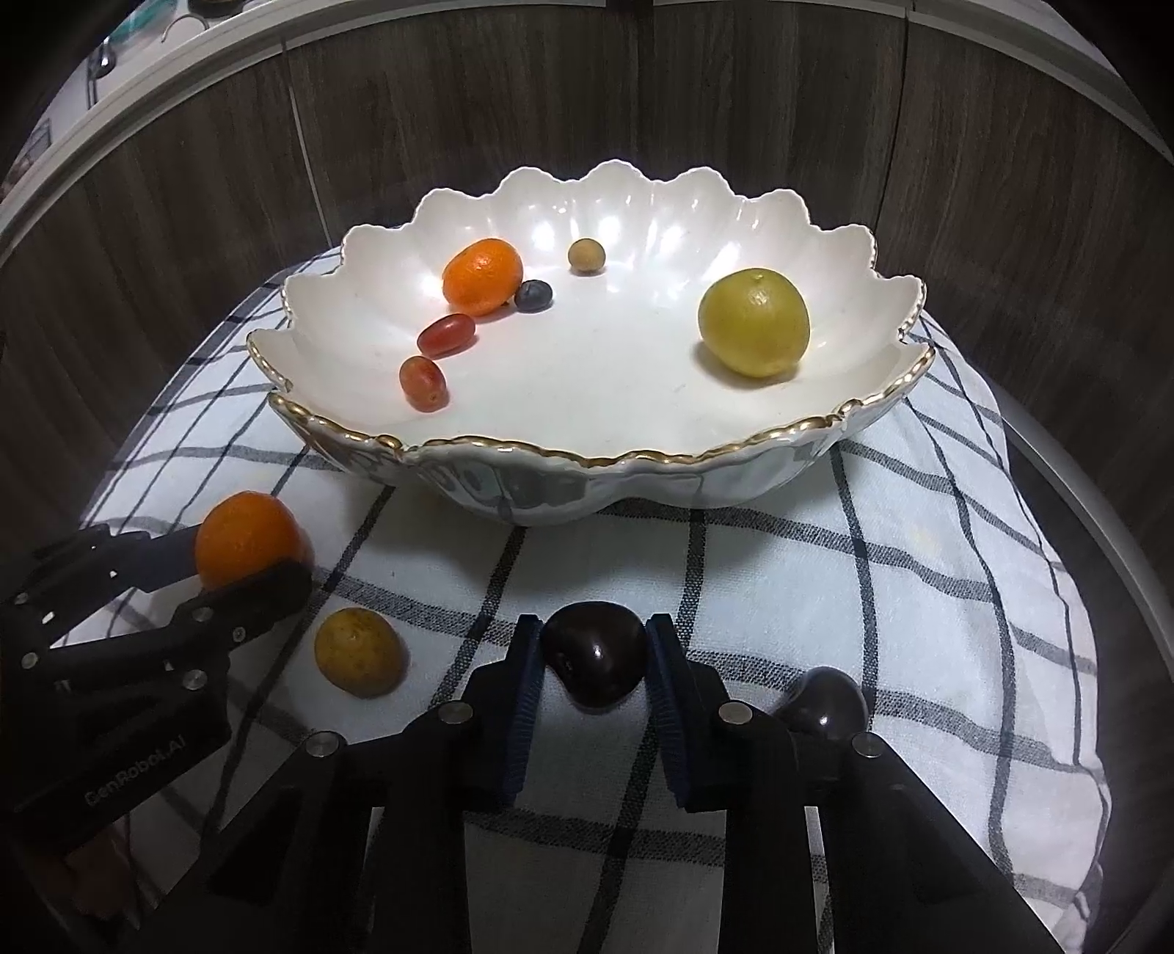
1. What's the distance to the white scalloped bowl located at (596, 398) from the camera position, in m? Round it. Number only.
0.18
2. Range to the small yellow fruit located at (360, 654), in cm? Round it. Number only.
11
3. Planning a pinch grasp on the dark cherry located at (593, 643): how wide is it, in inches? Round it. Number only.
1
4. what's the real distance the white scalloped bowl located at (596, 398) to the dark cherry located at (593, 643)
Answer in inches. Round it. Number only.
4
